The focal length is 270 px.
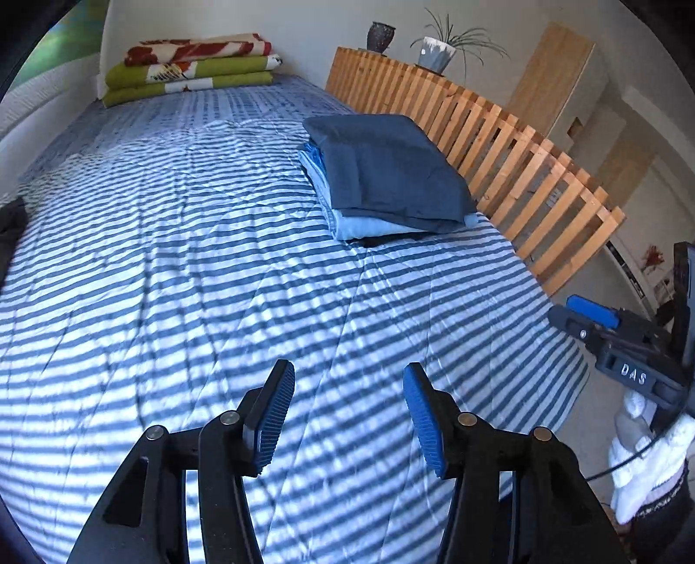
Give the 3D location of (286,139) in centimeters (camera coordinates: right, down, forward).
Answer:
(-15.7, -39.4, 60.2)

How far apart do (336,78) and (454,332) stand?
4.558ft

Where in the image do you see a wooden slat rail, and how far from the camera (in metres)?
[500,143], 0.525 metres

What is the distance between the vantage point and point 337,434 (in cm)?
25.2

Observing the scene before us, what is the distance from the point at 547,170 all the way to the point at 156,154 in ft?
2.99

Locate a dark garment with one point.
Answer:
(11, 226)

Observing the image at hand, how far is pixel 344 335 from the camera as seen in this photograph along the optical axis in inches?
12.83

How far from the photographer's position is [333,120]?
0.46 m

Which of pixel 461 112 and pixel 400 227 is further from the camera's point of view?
pixel 461 112

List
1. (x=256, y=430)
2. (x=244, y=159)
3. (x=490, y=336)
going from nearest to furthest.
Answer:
(x=256, y=430) < (x=490, y=336) < (x=244, y=159)

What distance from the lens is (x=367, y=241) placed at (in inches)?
17.06

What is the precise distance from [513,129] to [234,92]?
3.616ft

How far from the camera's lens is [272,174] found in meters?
0.48

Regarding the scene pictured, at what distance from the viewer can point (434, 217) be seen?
0.40 meters

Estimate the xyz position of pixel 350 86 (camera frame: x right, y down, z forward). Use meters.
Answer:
(0.015, -0.975, 1.002)

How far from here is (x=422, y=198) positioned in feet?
1.30

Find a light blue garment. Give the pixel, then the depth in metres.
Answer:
(361, 226), 0.386 metres

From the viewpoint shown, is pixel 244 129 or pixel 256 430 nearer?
pixel 256 430

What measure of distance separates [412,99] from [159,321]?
3.124 ft

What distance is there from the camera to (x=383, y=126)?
46.3 centimetres
